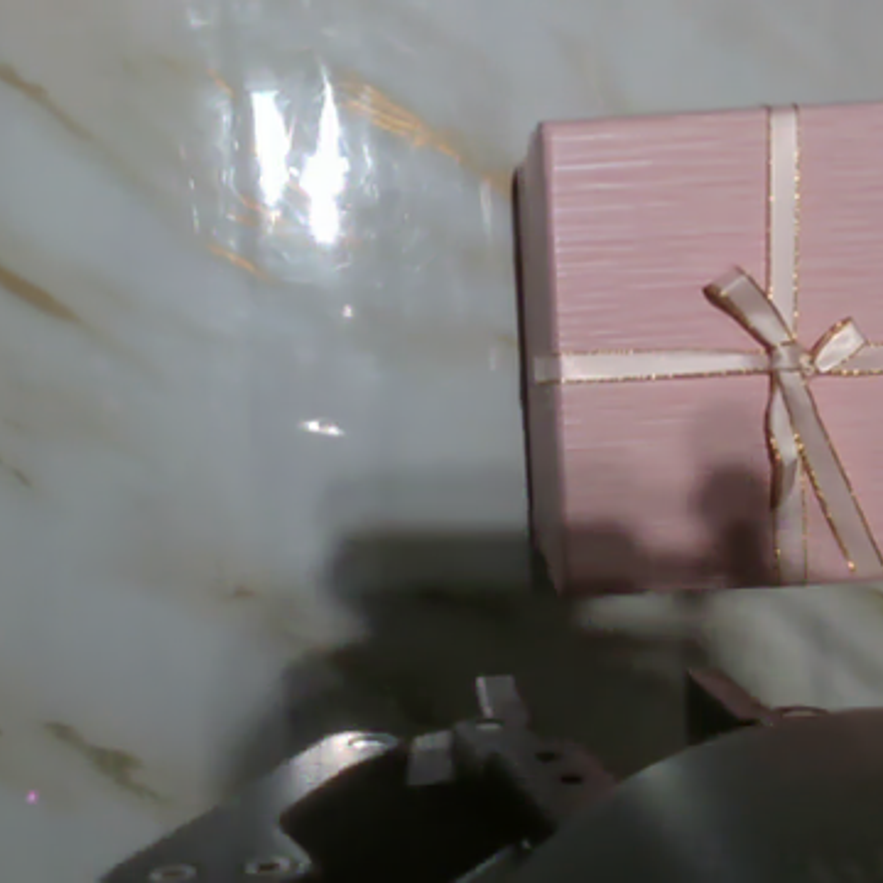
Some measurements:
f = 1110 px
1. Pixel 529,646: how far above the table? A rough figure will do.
about 0.00 meters
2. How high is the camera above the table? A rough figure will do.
about 0.42 meters
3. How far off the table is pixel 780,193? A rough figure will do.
about 0.08 meters
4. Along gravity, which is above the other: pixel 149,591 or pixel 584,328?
pixel 584,328
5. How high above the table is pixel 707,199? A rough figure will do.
about 0.08 meters
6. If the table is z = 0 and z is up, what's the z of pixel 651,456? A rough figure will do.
about 0.08 meters
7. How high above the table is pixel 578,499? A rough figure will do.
about 0.08 meters
